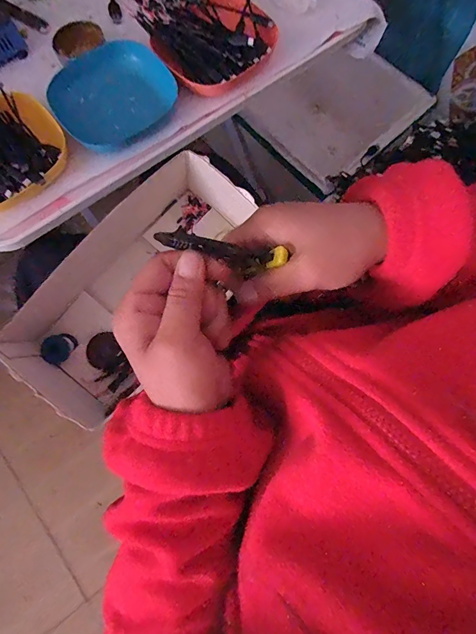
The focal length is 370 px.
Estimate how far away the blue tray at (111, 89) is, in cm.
45.6
